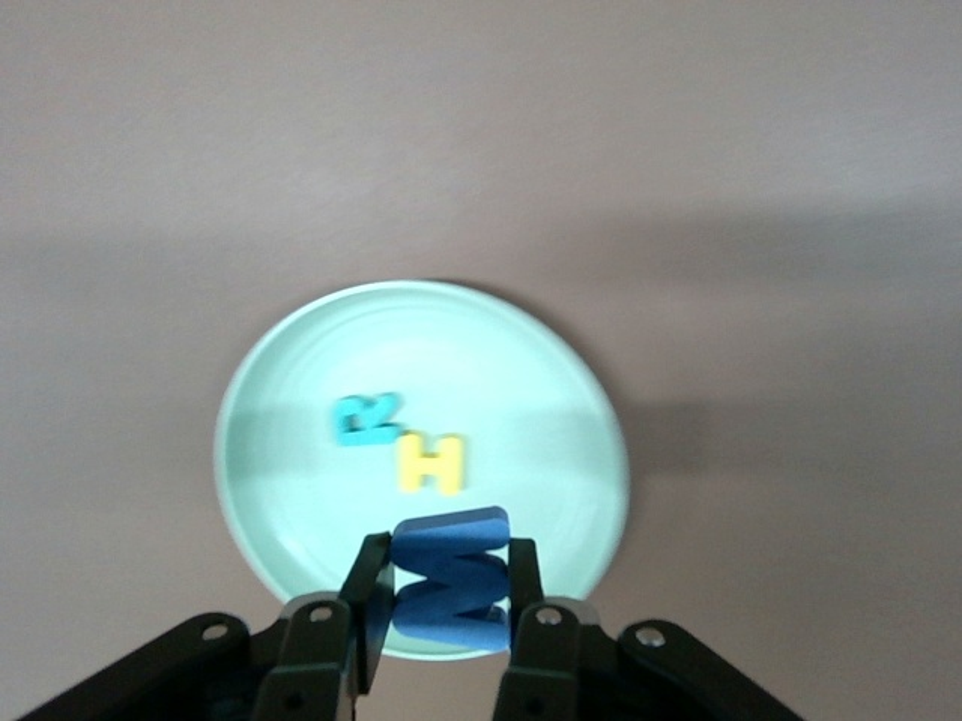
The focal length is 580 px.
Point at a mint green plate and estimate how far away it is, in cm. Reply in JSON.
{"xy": [475, 368], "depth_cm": 28.5}
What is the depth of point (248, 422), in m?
0.29
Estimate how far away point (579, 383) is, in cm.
26.2
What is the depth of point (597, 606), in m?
0.32
